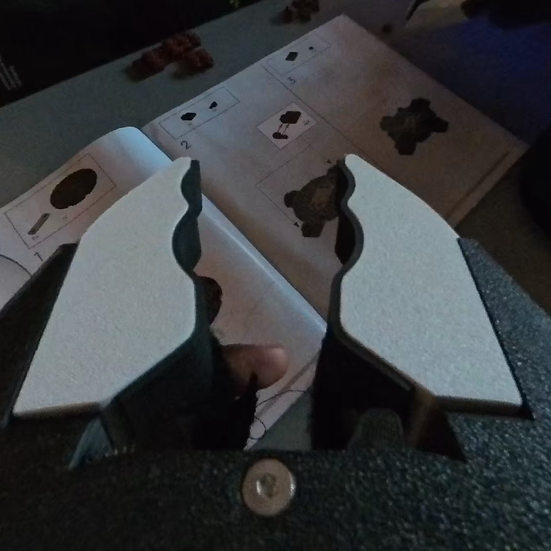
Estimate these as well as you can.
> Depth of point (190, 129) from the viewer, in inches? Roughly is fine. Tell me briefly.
In camera coordinates, point (190, 129) has a depth of 10 in.
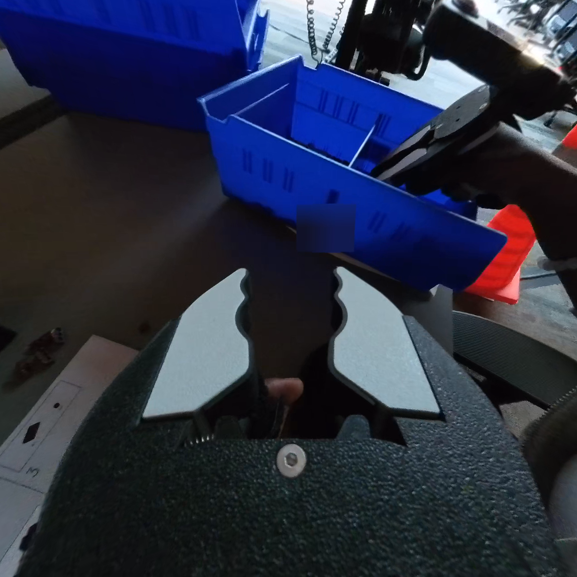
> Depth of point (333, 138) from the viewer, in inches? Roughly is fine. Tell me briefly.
In camera coordinates, point (333, 138) has a depth of 15 in.
